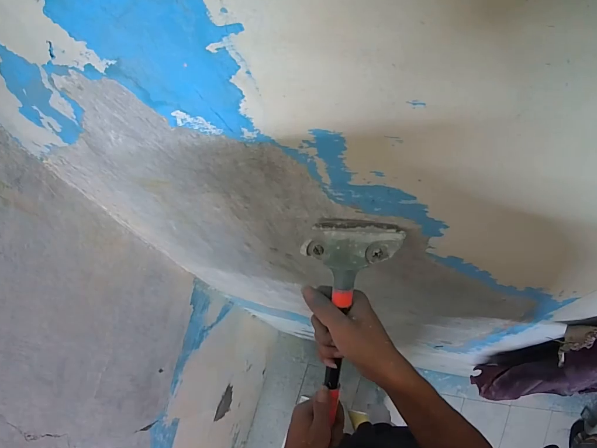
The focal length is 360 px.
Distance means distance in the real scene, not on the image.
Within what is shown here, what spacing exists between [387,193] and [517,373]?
2.197 ft

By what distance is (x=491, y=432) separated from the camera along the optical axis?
155.5 centimetres

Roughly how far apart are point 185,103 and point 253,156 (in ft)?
0.235

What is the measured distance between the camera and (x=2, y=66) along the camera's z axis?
0.741 ft

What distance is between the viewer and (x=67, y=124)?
31.5cm

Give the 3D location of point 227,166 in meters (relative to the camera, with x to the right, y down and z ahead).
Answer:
(-0.062, -0.052, 0.315)

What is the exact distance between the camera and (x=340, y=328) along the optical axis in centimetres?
34.7

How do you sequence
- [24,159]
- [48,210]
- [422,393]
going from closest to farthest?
[422,393] → [24,159] → [48,210]

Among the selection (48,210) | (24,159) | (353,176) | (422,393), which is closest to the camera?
(353,176)

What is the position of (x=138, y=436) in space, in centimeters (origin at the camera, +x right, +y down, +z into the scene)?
(-42.1, 57.0, 77.4)

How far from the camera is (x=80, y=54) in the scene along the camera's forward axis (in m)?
0.203

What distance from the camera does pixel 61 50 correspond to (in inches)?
7.89

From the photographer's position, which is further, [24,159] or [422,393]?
[24,159]

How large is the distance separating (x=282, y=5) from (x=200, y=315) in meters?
1.020

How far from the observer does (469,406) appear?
156.8cm

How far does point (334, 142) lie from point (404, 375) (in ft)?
0.818

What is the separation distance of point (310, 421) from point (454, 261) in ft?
0.846

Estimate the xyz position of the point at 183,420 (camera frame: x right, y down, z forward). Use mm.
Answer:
(-378, 659, 1033)

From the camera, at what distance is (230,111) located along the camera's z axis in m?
0.238

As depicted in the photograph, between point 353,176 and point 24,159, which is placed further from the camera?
point 24,159

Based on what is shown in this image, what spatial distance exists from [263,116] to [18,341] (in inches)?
21.21

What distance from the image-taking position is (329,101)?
7.99 inches
